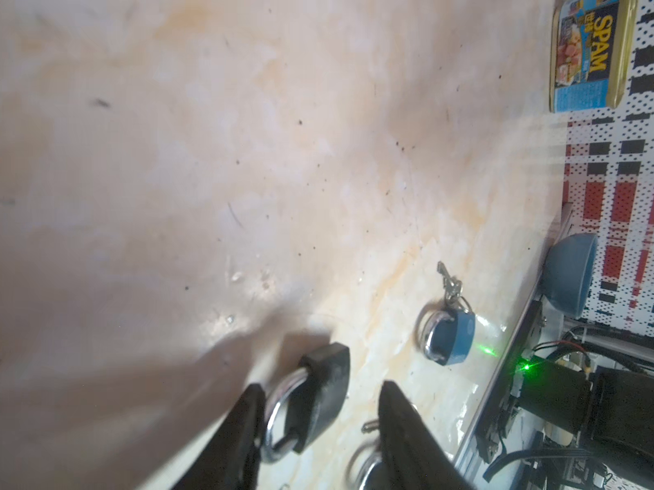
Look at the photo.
Considering only up and down in the image, which one takes the gripper away from the Spam can seen at column 592, row 24?
A) up B) down
-> B
The Spam can seen at column 592, row 24 stays where it is. Does the black padlock seen at column 317, row 399 need to be moved left or right to reach it?
A) left B) right
-> B
Which way, up or down in the image, would the Spam can seen at column 592, row 24 have to slide to end up at the black padlock seen at column 317, row 399?
A) up B) down
-> B
The black padlock seen at column 317, row 399 stays put; to reach it, must the Spam can seen at column 592, row 24 move farther from the camera or closer to it?
A) closer B) farther
-> A
